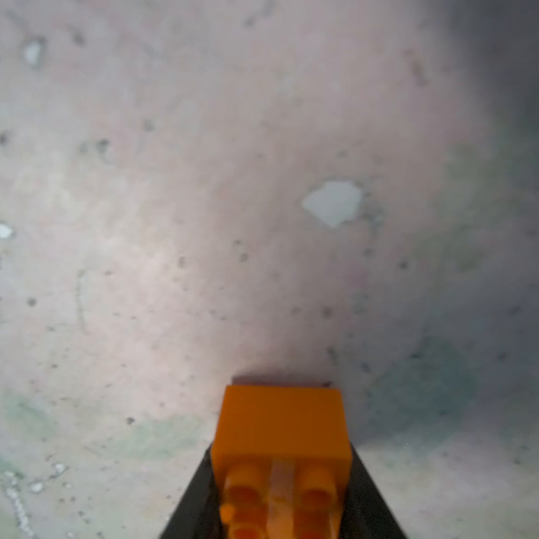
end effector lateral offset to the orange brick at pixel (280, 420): 0.002 m to the right
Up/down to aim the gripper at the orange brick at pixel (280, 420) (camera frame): up
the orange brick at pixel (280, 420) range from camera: 0.076 m
